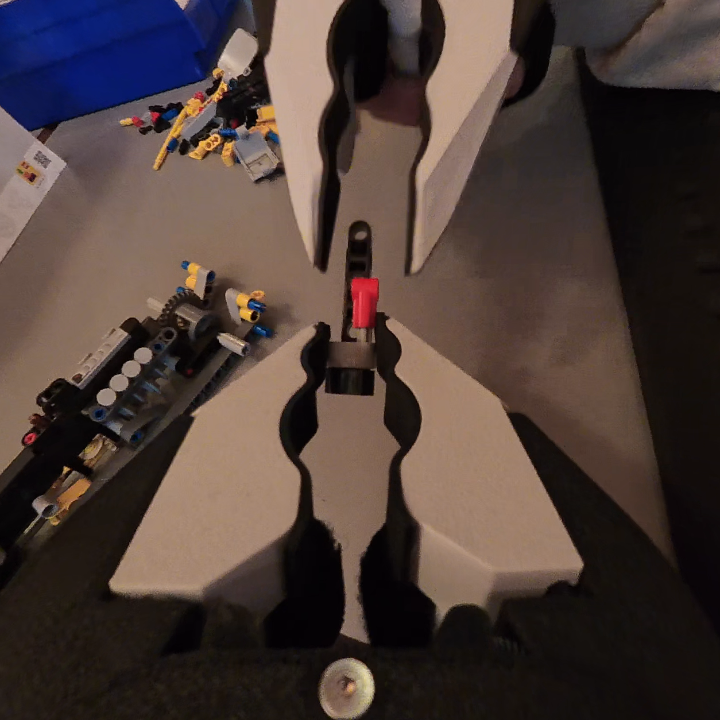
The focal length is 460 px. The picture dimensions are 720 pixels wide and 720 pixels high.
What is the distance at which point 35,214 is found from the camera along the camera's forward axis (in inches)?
15.75

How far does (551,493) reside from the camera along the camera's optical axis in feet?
0.253

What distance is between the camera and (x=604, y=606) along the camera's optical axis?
0.061m

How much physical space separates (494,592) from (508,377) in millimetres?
145

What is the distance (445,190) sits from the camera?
132 millimetres

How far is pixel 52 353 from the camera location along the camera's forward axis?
0.294 meters

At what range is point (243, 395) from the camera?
0.327 ft

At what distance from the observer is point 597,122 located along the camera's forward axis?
256 mm

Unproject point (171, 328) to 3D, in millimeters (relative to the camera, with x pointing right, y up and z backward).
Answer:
(-94, 15, -228)

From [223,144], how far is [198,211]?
7.4cm

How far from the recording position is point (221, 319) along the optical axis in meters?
0.268

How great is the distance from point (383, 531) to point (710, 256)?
16.6 centimetres

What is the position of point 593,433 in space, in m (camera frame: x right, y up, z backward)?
(0.089, -0.028, -0.177)

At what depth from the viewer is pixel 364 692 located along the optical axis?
0.051m

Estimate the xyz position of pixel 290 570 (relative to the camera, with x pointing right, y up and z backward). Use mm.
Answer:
(-11, -33, -70)
